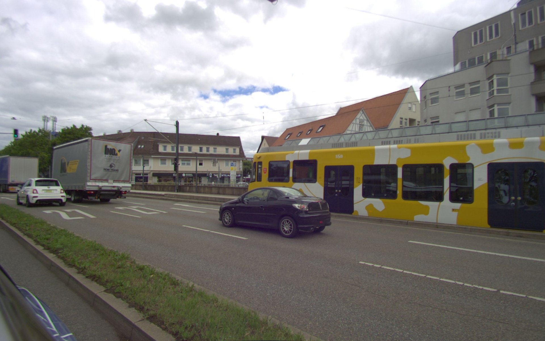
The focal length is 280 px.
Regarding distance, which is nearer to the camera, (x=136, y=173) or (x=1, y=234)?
(x=1, y=234)

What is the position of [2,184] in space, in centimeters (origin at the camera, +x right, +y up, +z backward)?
(-2901, -158, -3087)

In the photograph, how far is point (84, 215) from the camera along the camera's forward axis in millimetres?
11551

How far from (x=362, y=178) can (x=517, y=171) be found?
5312 millimetres

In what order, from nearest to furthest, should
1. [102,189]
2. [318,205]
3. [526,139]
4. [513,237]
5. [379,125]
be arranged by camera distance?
[318,205]
[513,237]
[526,139]
[102,189]
[379,125]

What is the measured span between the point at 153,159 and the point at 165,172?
3.61m

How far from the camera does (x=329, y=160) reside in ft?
45.8

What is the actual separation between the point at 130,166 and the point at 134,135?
52.4 metres

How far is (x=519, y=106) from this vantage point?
26.8 metres

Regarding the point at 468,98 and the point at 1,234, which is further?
the point at 468,98

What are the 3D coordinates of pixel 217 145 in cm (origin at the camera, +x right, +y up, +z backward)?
(-1156, 526, -6511)

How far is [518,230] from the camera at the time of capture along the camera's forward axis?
30.5ft

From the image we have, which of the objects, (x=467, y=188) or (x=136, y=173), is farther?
(x=136, y=173)

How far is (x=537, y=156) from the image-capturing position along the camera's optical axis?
930 cm

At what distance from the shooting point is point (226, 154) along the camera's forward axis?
65910 mm

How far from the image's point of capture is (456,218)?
34.7 ft

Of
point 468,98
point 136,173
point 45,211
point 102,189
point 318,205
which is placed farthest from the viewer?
point 468,98

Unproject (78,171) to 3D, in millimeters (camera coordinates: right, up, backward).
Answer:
(-11269, -112, -16824)

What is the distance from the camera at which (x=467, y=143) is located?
34.5 feet

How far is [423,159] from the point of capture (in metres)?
11.4

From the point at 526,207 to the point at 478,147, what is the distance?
94.4 inches

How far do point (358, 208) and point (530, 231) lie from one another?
576 cm

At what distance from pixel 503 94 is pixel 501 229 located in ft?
82.9
